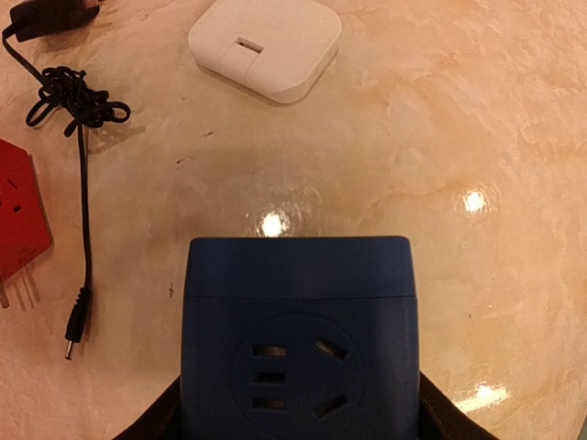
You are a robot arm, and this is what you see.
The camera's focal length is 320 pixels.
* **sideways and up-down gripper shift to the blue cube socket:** 0.000 m to the right and 0.033 m up
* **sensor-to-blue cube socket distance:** 0.069 m
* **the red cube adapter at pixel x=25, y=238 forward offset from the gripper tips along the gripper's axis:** 0.036 m
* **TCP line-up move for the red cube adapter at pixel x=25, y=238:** 0.125 m to the left and 0.030 m up
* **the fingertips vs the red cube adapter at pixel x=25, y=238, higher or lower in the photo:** lower
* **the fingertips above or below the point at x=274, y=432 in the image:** above
